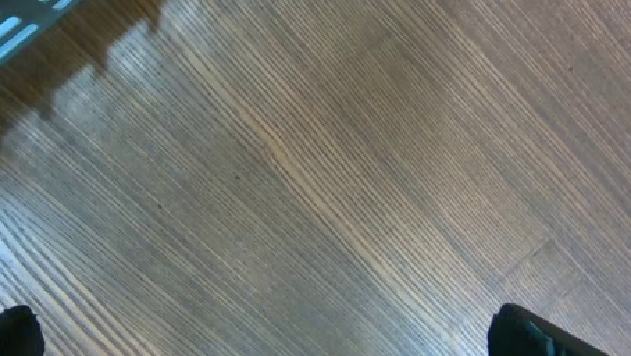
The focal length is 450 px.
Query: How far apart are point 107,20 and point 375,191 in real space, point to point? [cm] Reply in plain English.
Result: I get 17.7 centimetres.
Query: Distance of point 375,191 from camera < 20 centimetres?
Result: Nope.
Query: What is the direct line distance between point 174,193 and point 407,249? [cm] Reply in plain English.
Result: Around 14.2 centimetres, point to point.
